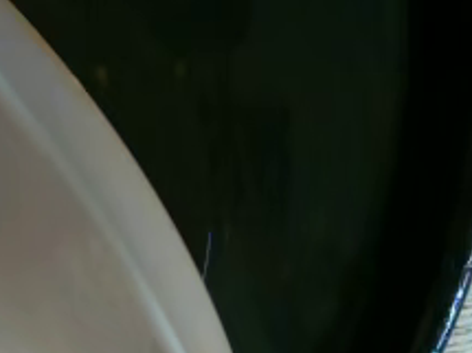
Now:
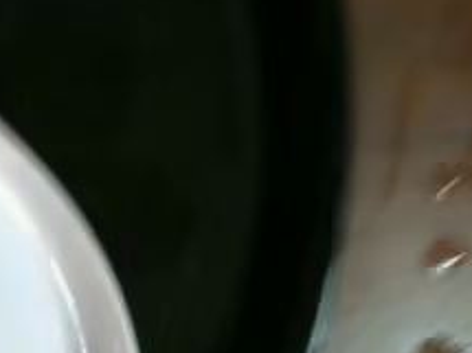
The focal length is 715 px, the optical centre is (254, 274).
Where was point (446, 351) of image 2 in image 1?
out of view
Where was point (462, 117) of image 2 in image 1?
out of view
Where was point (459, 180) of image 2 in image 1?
out of view
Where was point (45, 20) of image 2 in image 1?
out of view
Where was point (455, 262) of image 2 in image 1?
out of view
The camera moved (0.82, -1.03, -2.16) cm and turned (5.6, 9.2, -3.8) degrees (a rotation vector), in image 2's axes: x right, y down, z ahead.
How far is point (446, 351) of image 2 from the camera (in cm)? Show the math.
Same point in image 1: out of view, so can't triangulate
Depth by eye ≈ 21.5 cm
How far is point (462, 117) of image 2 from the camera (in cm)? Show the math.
Same point in image 1: out of view, so can't triangulate
Depth by eye ≈ 19.5 cm
